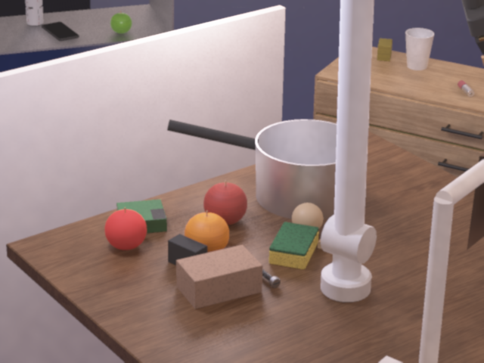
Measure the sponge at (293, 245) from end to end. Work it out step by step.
Actual size ≈ 7.2 cm
Opposite edges: (273, 242), (313, 248)
Size in the image = sqrt((313 - 273)^2 + (248 - 242)^2) = 40 px
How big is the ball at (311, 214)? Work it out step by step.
Actual size ≈ 5.3 cm
Opposite edges: (293, 211), (322, 217)
Size in the image = sqrt((322 - 293)^2 + (217 - 211)^2) = 30 px
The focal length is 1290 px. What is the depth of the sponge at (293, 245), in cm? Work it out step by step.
Depth = focal length * actual size / size in the image = 1290 * 7.2 / 40 = 232.2 cm
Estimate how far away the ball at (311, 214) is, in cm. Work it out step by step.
Depth = focal length * actual size / size in the image = 1290 * 5.3 / 30 = 227.9 cm
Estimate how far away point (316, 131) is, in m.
2.51
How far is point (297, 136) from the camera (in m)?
2.51
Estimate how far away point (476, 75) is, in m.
3.62
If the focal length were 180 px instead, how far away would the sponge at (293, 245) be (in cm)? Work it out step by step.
Depth = focal length * actual size / size in the image = 180 * 7.2 / 40 = 32.4 cm
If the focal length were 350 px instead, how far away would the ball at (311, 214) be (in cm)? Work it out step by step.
Depth = focal length * actual size / size in the image = 350 * 5.3 / 30 = 61.8 cm
